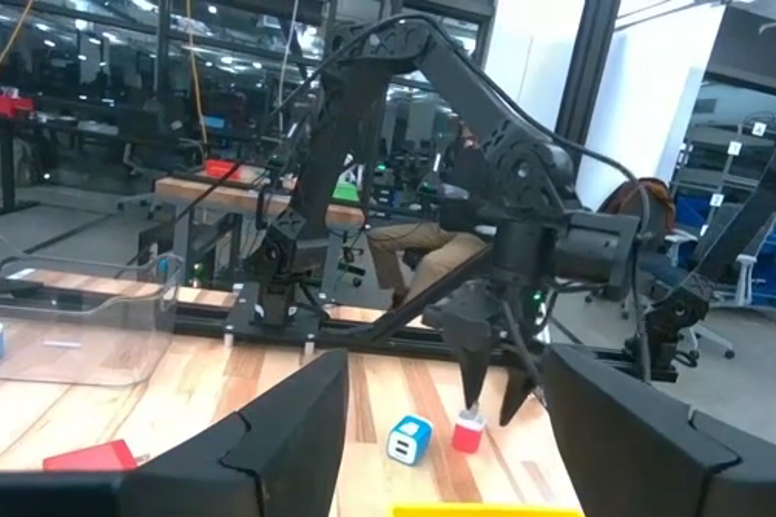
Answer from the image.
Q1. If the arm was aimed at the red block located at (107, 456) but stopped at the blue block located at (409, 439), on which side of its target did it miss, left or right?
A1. Right

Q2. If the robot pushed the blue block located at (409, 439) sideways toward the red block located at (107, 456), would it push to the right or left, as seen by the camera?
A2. Left

